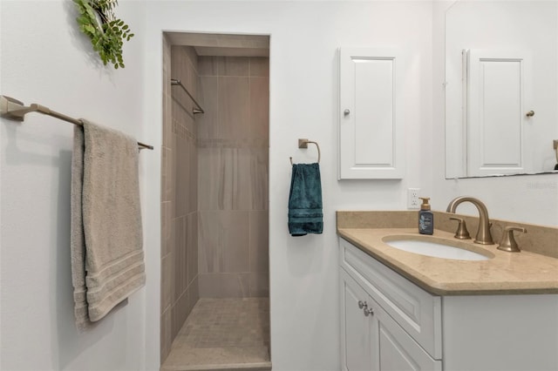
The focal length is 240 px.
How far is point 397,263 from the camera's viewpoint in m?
0.77

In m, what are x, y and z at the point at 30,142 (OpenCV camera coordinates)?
(-0.69, -0.12, 0.67)

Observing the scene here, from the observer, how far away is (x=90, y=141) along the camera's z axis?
75 cm

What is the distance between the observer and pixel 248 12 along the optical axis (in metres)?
1.42

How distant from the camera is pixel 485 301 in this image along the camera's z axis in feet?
2.01

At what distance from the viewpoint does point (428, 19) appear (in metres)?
1.49

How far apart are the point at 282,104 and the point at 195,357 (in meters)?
1.61

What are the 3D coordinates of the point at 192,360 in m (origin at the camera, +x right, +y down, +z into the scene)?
(-0.51, 1.03, 1.42)

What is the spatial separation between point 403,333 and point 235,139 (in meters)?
1.96

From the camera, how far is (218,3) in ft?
4.62

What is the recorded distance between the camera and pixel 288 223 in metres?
1.37

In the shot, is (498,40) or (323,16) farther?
(323,16)

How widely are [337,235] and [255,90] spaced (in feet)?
5.26

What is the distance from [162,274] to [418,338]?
1297mm

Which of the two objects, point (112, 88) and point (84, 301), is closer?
point (84, 301)

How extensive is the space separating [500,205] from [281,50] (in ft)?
4.48

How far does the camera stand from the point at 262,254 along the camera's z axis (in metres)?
2.32

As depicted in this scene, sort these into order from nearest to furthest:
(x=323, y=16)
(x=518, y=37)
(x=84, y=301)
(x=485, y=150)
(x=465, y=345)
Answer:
(x=465, y=345) → (x=84, y=301) → (x=518, y=37) → (x=485, y=150) → (x=323, y=16)

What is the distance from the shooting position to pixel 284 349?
4.62ft

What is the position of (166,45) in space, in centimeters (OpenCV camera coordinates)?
(-67, -84, 146)

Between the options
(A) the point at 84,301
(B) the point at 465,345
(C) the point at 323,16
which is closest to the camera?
(B) the point at 465,345

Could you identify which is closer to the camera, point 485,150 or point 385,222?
point 485,150

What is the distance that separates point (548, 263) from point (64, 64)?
170 centimetres
